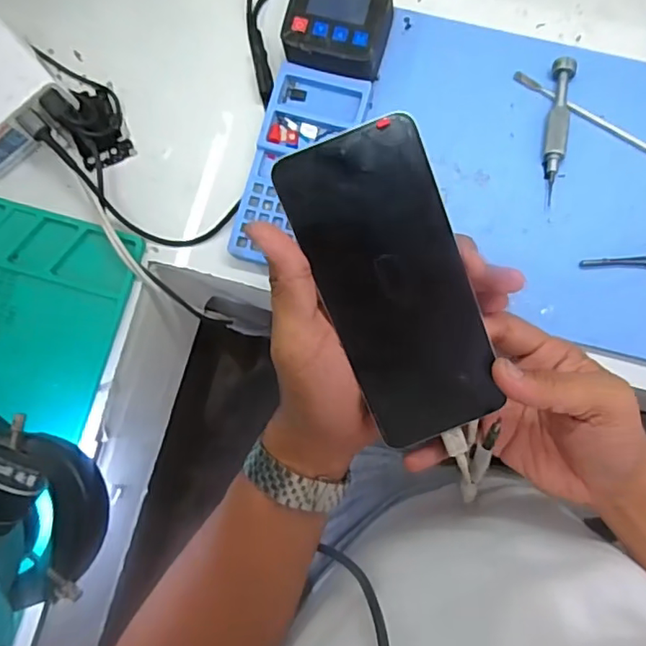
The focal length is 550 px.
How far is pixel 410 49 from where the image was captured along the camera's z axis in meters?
0.425

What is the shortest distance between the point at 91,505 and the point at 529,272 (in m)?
0.315

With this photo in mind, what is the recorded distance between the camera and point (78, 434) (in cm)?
42.3

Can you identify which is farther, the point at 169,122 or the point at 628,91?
the point at 169,122

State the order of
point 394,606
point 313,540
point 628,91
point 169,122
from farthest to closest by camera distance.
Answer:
point 169,122, point 628,91, point 313,540, point 394,606

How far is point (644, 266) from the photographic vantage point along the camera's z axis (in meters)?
0.363

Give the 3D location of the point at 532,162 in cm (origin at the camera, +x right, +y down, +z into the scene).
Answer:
(15.5, -11.8, 39.5)

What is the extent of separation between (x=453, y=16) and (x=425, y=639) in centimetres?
43.2

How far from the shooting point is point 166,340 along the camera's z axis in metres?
0.489

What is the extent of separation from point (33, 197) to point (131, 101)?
0.106 m

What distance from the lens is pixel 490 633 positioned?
0.256 metres

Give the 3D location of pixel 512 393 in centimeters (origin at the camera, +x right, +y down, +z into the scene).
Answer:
(10.2, 3.8, 28.6)

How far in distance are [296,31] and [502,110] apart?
0.522 feet

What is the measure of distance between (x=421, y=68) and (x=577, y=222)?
16.5cm

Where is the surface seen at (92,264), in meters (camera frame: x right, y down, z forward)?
(-0.168, -0.042, 0.442)

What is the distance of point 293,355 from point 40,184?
0.298 m

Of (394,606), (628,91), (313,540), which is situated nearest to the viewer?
(394,606)

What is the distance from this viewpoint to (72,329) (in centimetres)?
43.8

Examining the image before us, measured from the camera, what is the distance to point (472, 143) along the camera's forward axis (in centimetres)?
40.7

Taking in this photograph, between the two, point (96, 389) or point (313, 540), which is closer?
point (313, 540)

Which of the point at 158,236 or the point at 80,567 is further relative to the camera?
the point at 158,236

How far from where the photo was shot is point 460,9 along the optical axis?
43.3 cm

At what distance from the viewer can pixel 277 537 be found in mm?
336
